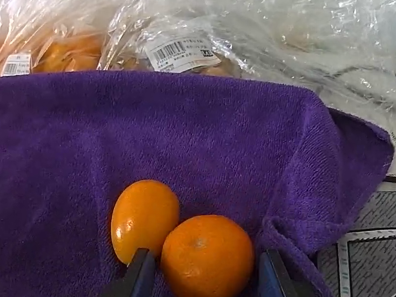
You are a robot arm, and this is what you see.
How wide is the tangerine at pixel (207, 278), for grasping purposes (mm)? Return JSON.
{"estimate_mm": 39}
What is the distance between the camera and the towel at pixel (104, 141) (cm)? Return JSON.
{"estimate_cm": 19.4}
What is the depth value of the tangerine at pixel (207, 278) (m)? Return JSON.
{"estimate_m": 0.109}
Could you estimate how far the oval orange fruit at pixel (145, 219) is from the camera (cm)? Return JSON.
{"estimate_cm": 12.9}
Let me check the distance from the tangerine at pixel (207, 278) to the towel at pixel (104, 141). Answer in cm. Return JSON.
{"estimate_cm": 12.6}
